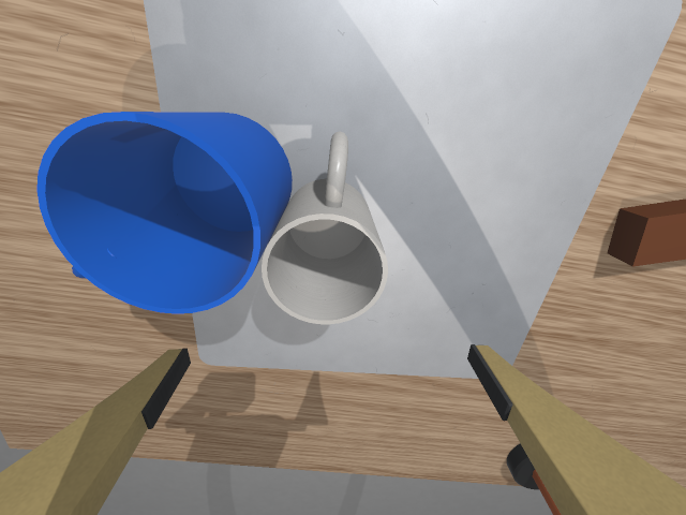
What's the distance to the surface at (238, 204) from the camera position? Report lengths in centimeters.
~23.0 cm
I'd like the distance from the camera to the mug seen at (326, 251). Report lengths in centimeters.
~25.0 cm
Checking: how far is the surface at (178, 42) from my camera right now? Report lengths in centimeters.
~18.7 cm
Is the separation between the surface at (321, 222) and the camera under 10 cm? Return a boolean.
False
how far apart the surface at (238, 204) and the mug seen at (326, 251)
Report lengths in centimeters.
~8.0 cm
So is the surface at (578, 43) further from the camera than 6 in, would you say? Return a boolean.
True
